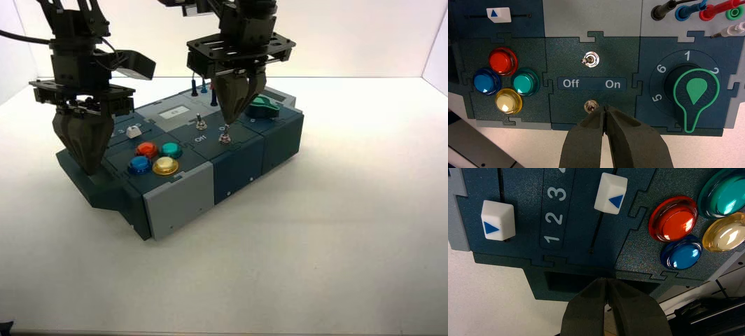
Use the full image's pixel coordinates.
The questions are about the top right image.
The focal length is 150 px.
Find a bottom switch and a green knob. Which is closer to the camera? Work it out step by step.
Bottom switch: at (590, 106), depth: about 16.7 cm
Green knob: at (695, 95), depth: about 13.7 cm
Compare the depths: 13.7 < 16.7
Answer: green knob
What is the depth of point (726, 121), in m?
0.161
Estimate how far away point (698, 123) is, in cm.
16.4
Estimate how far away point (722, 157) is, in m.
0.207
